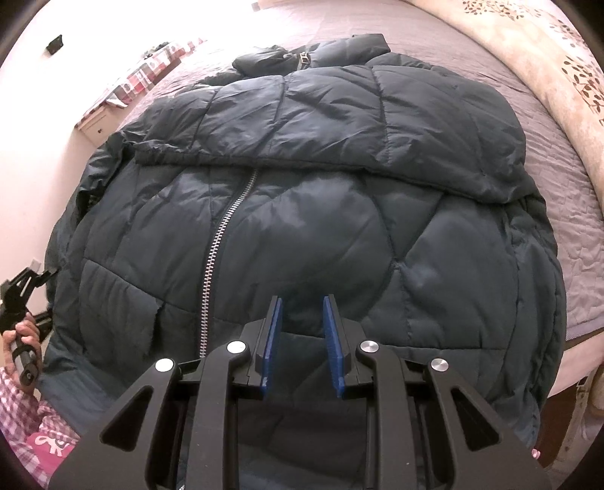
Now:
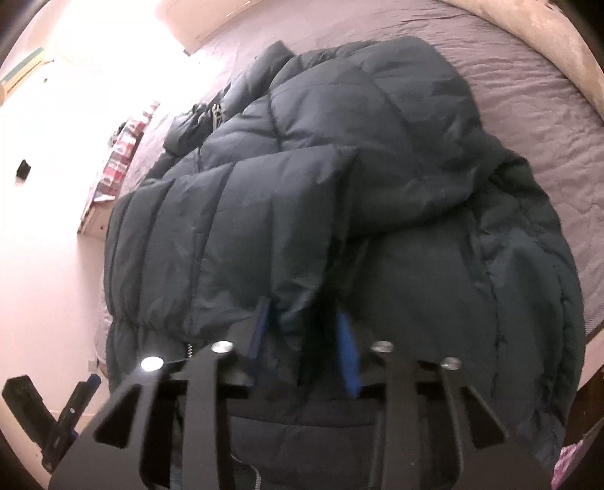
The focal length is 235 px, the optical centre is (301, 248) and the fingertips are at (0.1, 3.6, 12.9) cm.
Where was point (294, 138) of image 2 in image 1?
[396, 103]
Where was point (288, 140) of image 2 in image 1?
[390, 102]
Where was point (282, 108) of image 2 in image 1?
[387, 80]
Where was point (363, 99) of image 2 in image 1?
[455, 107]
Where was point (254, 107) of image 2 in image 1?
[356, 69]
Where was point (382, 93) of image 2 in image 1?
[467, 111]
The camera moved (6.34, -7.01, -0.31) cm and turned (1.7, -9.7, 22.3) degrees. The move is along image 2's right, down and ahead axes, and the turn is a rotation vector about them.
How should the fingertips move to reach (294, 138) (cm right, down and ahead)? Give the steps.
In image 1: (396, 103)
Lens distortion: too large to triangulate
Estimated depth ≈ 16.2 cm
Right of the camera ≈ -0.5 cm
Down from the camera ≈ -8.2 cm
Offset = (right, down, depth) - fingertips = (-0.5, -8.2, 16.2) - (0.1, 3.6, 12.9) = (-0.6, -11.8, 3.3) cm
Would the fingertips close on that exact spot? no
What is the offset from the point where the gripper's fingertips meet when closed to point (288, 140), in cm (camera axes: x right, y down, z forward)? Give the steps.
In image 1: (390, 102)
Lens distortion: too large to triangulate
Estimated depth ≈ 16.5 cm
Right of the camera ≈ -1.0 cm
Down from the camera ≈ -8.2 cm
Offset = (right, down, depth) - fingertips = (-1.0, -8.2, 16.5) - (0.1, 3.6, 12.9) = (-1.1, -11.8, 3.6) cm
Would the fingertips close on that exact spot? no
